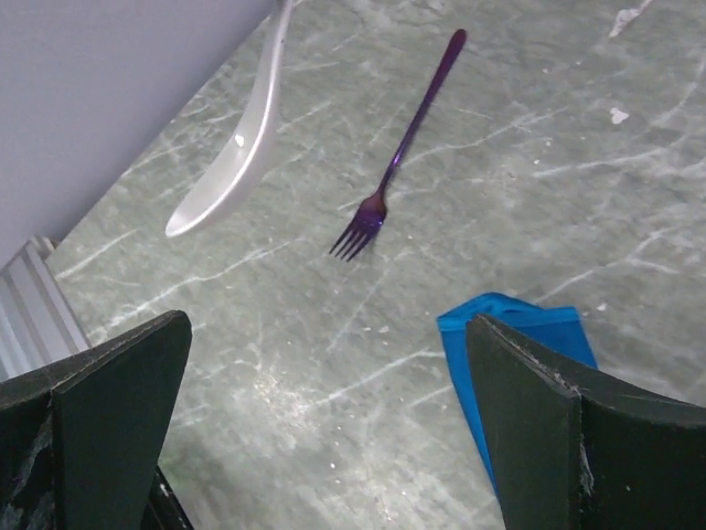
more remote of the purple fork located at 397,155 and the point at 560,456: The purple fork located at 397,155.
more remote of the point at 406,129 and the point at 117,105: The point at 117,105.
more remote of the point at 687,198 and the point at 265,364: The point at 265,364.
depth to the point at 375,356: 13.7 in.
